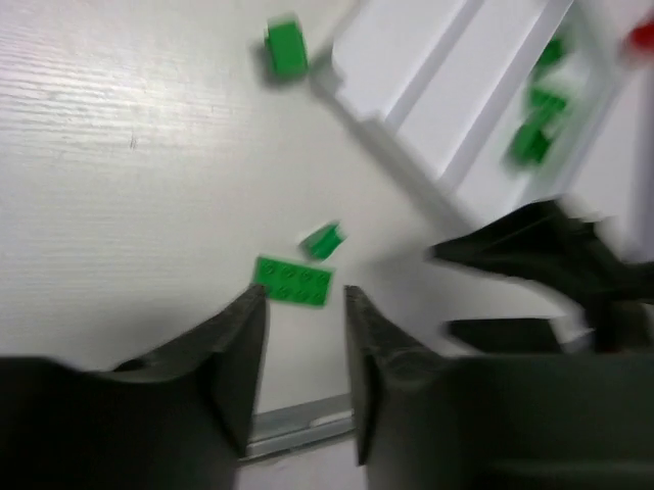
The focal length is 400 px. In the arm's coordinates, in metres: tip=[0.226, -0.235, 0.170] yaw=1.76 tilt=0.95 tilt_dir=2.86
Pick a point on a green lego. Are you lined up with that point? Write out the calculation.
Green lego: at (293, 283)
Spot straight below the gripper: (194, 258)
Error right in the image ~ 0.073 m
Error up in the image ~ -0.022 m
Image right, in the arm's axes = (cos(yaw), sin(yaw)) = (cos(1.76), sin(1.76)) = (-0.188, 0.982)
Image up, in the arm's axes = (-sin(yaw), cos(yaw)) = (-0.982, -0.188)
Move = error right * image right + error up * image up = 0.073 * (-0.188, 0.982) + (-0.022) * (-0.982, -0.188) = (0.008, 0.076) m
New position = tip + move = (0.226, -0.235) + (0.008, 0.076) = (0.234, -0.159) m
Distance to move = sqrt(0.008**2 + 0.076**2) = 0.076 m
Lined up (within 0.02 m)? 0.076 >= 0.02, so no
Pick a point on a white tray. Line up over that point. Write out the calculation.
White tray: at (427, 74)
Spot straight below the gripper: (194, 258)
Error right in the image ~ 0.205 m
Error up in the image ~ 0.159 m
Image right, in the arm's axes = (cos(yaw), sin(yaw)) = (cos(1.76), sin(1.76)) = (-0.188, 0.982)
Image up, in the arm's axes = (-sin(yaw), cos(yaw)) = (-0.982, -0.188)
Move = error right * image right + error up * image up = 0.205 * (-0.188, 0.982) + 0.159 * (-0.982, -0.188) = (-0.195, 0.171) m
New position = tip + move = (0.226, -0.235) + (-0.195, 0.171) = (0.031, -0.064) m
Distance to move = sqrt((-0.195)**2 + 0.171**2) = 0.259 m
Lined up before moving (within 0.02 m)? 0.259 >= 0.02, so no
